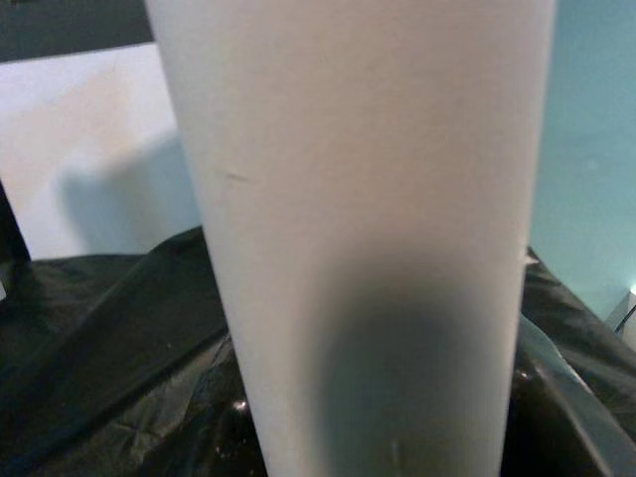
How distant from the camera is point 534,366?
2.45 inches

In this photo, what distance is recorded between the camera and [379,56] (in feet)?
0.15

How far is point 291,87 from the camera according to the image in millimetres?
47

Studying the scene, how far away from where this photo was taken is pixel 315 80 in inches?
1.82

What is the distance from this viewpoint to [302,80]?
0.05 meters

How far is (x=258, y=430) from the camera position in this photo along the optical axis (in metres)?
0.06

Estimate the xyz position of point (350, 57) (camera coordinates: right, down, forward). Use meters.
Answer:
(0.004, -0.020, 0.046)

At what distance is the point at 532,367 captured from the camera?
0.06 meters

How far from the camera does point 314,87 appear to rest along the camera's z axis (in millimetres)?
46

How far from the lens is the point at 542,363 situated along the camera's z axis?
63 mm
